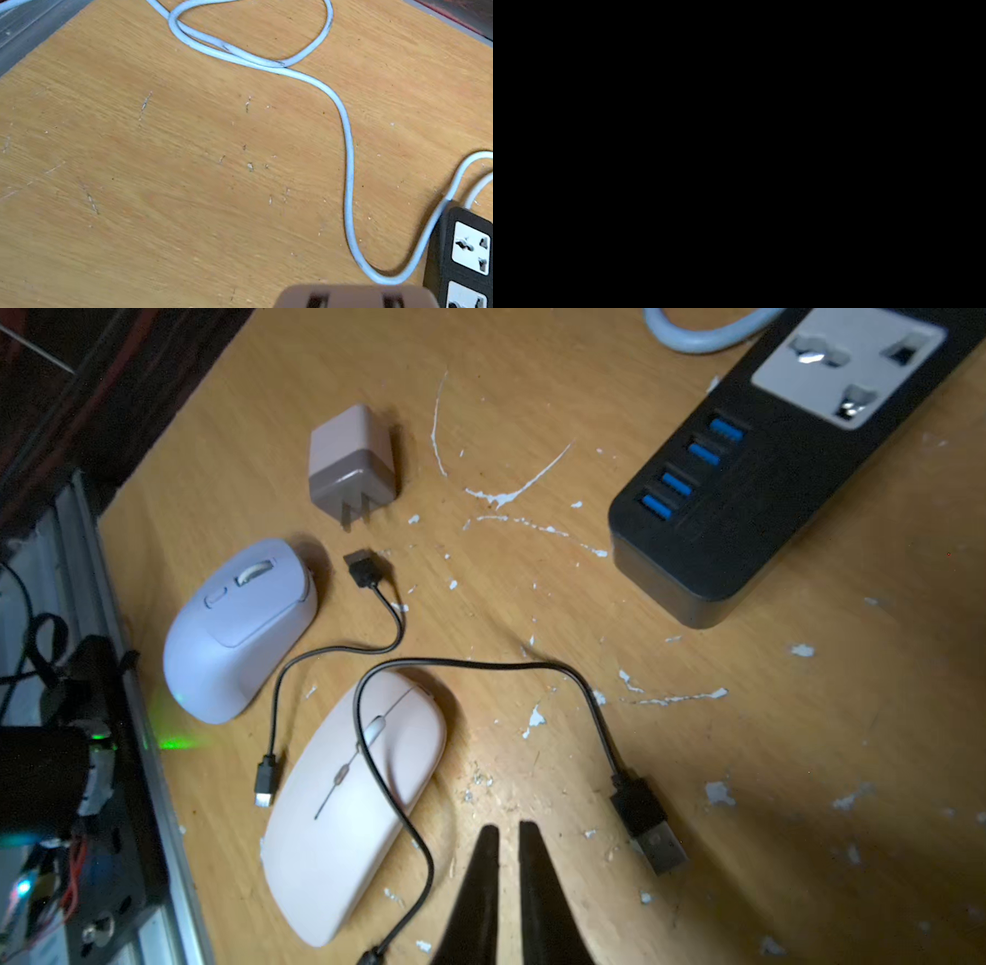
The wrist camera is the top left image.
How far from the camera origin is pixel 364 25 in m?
0.422

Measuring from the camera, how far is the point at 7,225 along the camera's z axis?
0.296 meters

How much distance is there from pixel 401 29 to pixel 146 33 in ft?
0.962

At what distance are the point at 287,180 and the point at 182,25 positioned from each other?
181 mm

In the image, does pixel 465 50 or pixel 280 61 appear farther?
pixel 465 50

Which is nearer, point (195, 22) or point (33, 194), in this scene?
point (33, 194)

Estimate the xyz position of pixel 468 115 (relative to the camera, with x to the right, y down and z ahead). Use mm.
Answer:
(256, -42, 370)

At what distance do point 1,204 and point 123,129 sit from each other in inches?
3.44

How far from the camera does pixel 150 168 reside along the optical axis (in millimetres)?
319

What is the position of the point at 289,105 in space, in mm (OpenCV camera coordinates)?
(44, -45, 355)

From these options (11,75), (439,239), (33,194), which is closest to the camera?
(439,239)

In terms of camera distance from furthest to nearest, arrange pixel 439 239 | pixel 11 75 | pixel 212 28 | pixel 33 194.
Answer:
pixel 212 28 > pixel 11 75 > pixel 33 194 > pixel 439 239

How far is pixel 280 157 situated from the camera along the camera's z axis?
12.98 inches

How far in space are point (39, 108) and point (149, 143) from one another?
3.35 inches

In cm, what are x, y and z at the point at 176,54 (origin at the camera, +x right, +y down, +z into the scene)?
(-6.1, -9.0, 37.4)

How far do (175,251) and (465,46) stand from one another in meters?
0.416

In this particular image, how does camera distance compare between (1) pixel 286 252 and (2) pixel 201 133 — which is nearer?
(1) pixel 286 252

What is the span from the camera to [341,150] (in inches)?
13.23

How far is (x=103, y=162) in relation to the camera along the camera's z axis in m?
0.320

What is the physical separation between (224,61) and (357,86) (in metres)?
0.139

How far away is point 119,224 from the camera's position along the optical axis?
29.8 cm

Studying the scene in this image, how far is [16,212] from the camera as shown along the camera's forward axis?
0.301 m

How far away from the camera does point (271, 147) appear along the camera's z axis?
33.4cm
